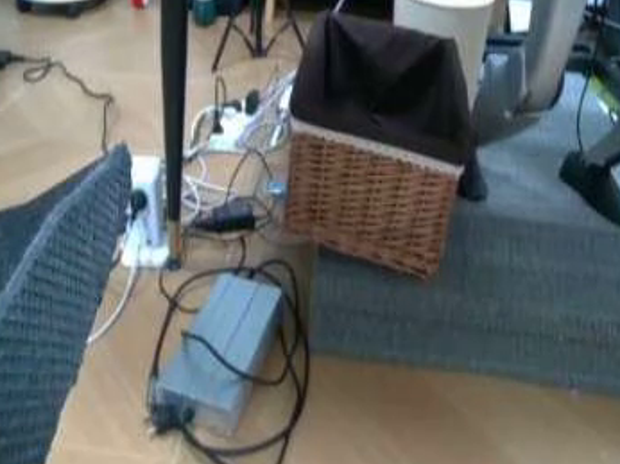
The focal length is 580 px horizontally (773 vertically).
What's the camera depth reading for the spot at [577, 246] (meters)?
1.15

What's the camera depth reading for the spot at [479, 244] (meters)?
1.14

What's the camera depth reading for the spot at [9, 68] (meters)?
1.92

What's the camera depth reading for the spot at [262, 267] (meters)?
1.22

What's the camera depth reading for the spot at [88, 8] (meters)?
2.38

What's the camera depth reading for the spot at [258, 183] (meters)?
1.47

